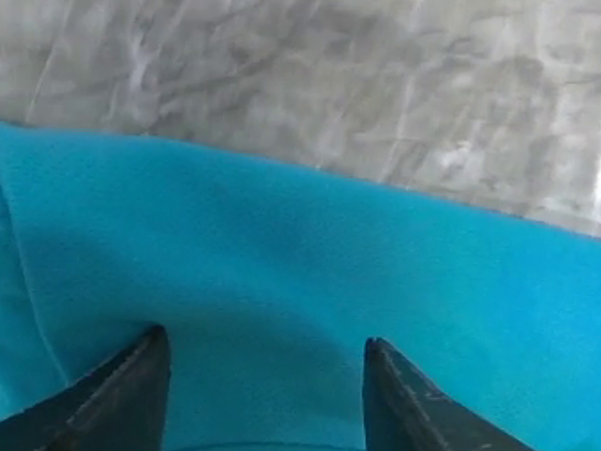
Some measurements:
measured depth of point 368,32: 6.4 inches
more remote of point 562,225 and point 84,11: point 562,225
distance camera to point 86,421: 3.7 inches
